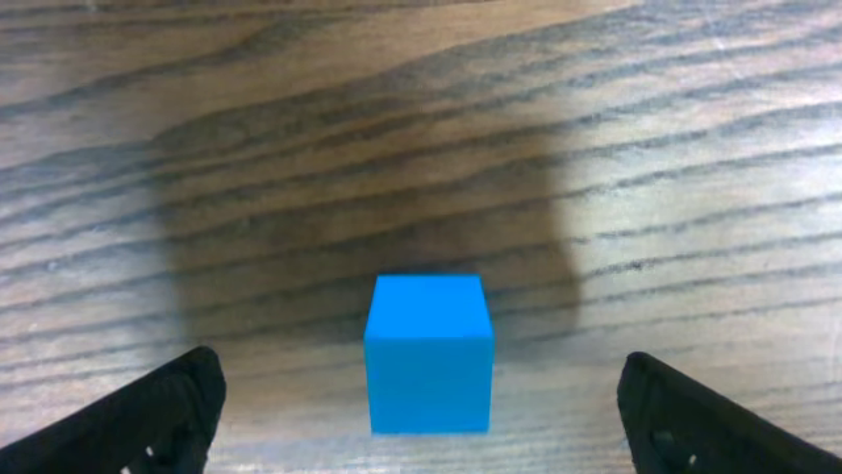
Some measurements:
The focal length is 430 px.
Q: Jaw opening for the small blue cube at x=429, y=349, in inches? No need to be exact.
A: ~1 inch
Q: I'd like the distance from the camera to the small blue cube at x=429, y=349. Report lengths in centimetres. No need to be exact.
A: ~8 centimetres
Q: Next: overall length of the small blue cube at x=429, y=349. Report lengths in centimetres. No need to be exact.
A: ~4 centimetres
